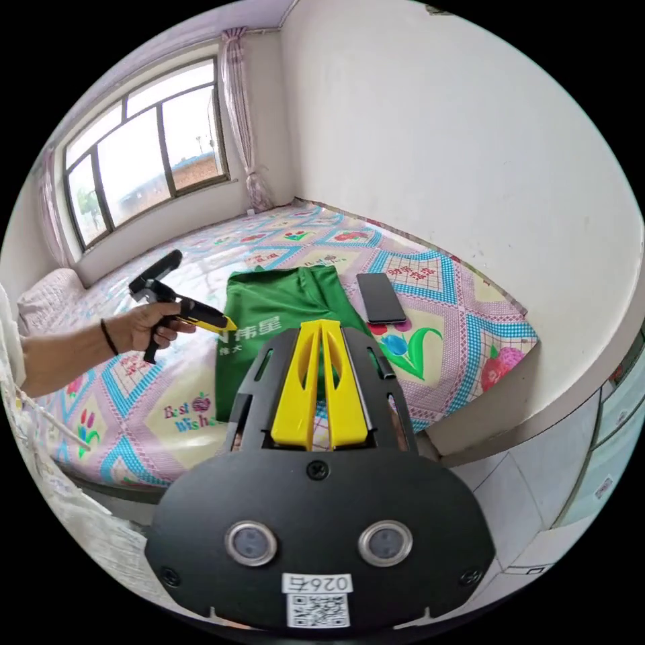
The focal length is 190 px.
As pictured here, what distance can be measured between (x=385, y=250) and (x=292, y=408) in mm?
817

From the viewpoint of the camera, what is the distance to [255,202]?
1.81 meters

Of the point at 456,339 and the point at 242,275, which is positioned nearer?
the point at 456,339

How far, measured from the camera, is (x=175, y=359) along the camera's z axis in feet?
1.35

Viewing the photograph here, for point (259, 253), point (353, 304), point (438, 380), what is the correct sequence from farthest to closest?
1. point (259, 253)
2. point (353, 304)
3. point (438, 380)

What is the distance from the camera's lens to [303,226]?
3.798 ft

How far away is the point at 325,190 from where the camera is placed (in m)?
1.31

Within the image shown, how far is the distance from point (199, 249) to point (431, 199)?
1.39 m

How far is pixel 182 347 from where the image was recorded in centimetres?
43.7

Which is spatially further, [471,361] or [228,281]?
[228,281]

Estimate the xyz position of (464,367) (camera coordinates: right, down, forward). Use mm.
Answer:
(337, 99, 375)

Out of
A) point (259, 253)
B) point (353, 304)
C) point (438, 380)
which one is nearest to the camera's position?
point (438, 380)

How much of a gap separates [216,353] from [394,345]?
42.5 centimetres

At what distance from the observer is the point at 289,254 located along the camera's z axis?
0.79 metres

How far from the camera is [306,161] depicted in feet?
4.59

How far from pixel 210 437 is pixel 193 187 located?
8.901ft

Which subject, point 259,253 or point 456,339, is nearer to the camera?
point 456,339

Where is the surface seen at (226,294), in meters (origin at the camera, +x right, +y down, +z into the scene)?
(-0.326, -0.107, 0.587)

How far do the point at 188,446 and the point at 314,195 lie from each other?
1946 mm

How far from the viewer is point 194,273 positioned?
809mm

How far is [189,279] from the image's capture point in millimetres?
772

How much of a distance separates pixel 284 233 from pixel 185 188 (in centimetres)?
192.1

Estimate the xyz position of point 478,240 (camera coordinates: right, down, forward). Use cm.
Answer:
(53.0, -29.4, 48.4)
